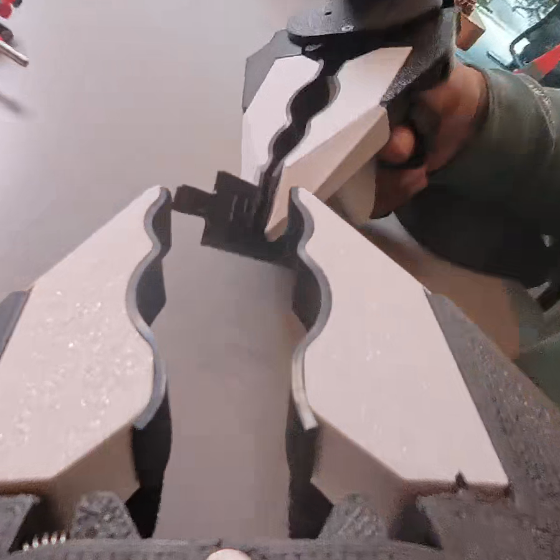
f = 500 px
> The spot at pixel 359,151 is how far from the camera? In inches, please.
7.2 inches
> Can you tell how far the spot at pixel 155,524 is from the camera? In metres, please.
0.157 metres
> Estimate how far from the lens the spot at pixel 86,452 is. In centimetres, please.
6.6 centimetres
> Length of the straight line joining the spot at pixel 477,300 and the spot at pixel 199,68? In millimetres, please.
246 millimetres
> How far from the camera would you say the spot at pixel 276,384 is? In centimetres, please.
21.6 centimetres
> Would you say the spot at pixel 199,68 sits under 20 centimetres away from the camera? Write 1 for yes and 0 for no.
0
